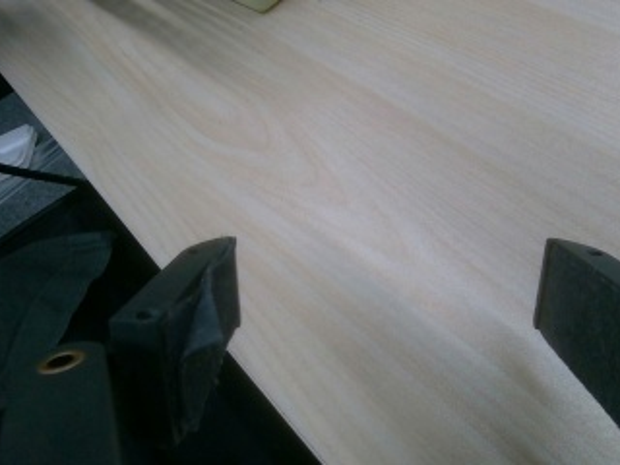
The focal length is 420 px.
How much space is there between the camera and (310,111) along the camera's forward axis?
18.0cm

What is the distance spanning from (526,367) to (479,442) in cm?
2.4

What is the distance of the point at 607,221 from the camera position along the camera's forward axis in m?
0.125

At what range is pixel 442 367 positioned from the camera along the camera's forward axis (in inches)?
4.68

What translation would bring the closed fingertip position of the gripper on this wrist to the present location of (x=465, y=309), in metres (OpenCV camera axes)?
(0.029, 0.017, 0.014)

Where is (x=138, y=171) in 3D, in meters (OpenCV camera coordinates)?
(-0.074, -0.027, 0.190)

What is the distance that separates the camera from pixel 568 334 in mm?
83

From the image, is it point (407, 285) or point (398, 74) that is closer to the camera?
point (407, 285)

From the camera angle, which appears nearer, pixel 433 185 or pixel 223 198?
pixel 433 185

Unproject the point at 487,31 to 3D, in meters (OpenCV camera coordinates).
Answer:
(0.077, -0.087, 0.175)

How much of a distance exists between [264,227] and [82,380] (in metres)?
0.101

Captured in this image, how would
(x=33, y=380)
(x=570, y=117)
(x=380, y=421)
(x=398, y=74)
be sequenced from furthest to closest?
(x=398, y=74)
(x=570, y=117)
(x=380, y=421)
(x=33, y=380)

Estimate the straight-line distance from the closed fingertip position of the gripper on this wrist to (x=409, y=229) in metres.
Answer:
0.035

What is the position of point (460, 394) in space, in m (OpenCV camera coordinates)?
(0.042, 0.045, 0.114)

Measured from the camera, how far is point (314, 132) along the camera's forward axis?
0.571 feet

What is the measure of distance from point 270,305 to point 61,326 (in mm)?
173

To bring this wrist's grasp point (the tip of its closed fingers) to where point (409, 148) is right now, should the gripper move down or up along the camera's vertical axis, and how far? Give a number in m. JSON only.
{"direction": "up", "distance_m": 0.039}

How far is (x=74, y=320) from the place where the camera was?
0.259 m

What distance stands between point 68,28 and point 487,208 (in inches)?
10.33

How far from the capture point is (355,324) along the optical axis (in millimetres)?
132

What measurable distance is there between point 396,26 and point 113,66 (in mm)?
149

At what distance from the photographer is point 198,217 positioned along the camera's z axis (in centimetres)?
16.9

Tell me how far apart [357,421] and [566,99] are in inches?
5.37

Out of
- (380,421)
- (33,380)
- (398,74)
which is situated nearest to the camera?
(33,380)

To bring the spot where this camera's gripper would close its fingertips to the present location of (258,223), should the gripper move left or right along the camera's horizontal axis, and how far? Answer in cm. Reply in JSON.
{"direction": "left", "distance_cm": 3.8}

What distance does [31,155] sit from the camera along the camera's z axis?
1205 millimetres
